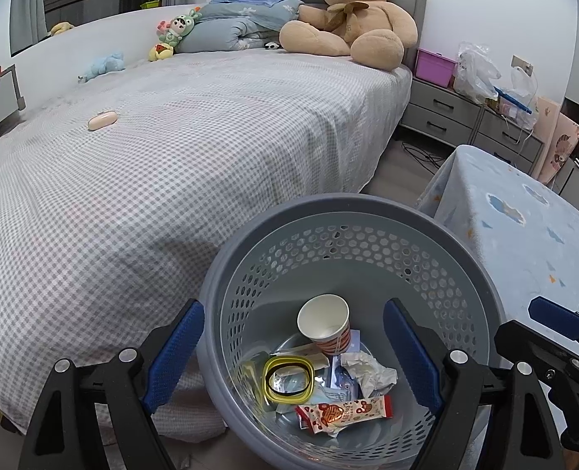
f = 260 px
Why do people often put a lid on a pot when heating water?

A lid keeps the heat in, so the water boils sooner.

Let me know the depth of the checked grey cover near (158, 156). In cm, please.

21.6 centimeters.

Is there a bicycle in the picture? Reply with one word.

No

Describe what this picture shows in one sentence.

A grey bin with a paper cup, wrappers and other litter in it stands beside a bed with a checked cover and soft toys, with a gripper's dark fingers in the foreground.

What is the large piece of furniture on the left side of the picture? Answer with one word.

Bed

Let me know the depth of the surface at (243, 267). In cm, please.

22.5 centimeters from the camera.

